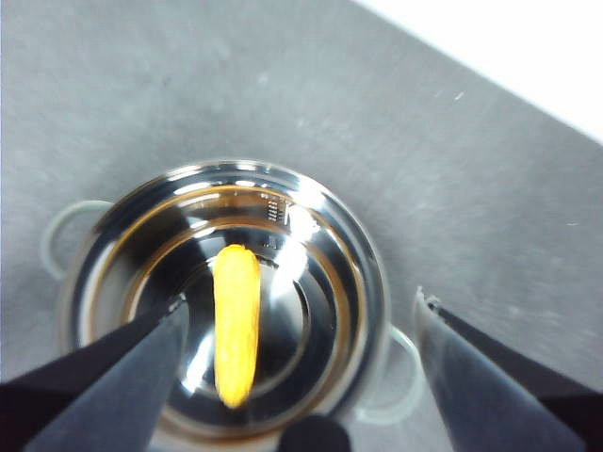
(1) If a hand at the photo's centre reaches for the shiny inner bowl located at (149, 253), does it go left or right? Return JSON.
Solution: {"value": "left"}
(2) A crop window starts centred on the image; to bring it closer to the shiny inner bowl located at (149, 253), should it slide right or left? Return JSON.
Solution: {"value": "left"}
